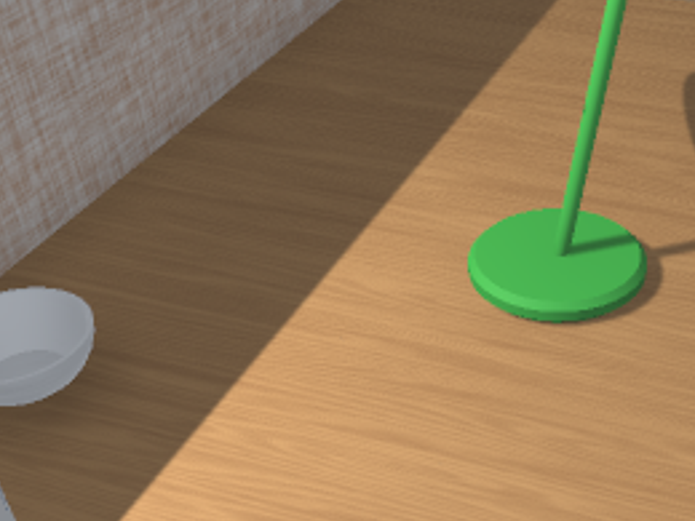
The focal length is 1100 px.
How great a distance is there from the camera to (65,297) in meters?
0.751

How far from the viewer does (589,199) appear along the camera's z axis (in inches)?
33.85

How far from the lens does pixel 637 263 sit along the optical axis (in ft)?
2.463

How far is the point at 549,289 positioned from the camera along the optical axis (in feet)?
2.411

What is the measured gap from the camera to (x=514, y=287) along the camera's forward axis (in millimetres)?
741

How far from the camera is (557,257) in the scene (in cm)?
76.5

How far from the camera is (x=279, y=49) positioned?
1136mm

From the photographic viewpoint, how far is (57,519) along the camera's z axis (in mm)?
634
